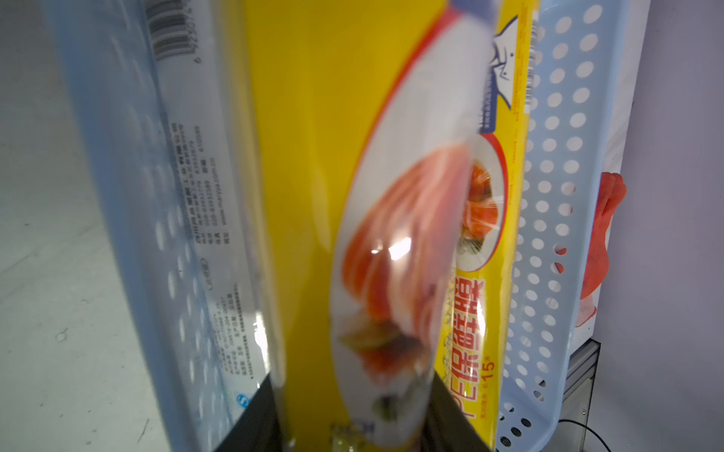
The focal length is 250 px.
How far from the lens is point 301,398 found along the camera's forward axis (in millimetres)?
62

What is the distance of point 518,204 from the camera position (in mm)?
137

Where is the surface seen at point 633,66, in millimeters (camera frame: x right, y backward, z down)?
(386, -353, -204)

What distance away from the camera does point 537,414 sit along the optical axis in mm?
230

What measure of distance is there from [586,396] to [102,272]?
0.776 m

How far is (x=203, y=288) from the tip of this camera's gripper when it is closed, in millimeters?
74

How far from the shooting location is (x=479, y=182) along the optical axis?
129 millimetres

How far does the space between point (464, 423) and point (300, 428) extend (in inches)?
1.57

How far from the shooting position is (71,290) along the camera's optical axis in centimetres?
11.7

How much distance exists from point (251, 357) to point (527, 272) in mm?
224

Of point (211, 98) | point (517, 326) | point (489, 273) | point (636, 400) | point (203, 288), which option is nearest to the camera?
point (211, 98)

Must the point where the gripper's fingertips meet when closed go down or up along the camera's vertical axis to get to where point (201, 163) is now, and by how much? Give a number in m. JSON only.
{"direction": "up", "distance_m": 0.072}

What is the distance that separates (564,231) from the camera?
0.637ft

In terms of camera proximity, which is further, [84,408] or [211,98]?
[84,408]

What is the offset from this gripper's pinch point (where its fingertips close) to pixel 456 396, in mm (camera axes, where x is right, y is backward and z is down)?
(63, -64, 52)

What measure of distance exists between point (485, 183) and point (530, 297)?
0.150 metres

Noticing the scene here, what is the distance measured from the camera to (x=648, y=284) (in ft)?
1.377

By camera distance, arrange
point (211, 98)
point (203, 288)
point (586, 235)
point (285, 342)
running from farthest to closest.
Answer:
point (586, 235)
point (203, 288)
point (211, 98)
point (285, 342)

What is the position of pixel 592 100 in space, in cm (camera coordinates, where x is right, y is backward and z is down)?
(15.9, -17.1, -7.7)

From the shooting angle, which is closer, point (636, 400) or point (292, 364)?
point (292, 364)

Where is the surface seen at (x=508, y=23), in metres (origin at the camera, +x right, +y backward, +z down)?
(0.067, -0.112, -0.082)

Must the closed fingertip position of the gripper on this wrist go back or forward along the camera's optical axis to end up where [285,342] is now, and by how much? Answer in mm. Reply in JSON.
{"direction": "back", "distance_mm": 35}

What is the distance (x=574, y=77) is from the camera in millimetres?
176

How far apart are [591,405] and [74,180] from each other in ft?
2.758

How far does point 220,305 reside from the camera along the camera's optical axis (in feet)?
0.368

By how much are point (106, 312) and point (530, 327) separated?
0.301 m

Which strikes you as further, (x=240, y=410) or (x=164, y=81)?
(x=240, y=410)
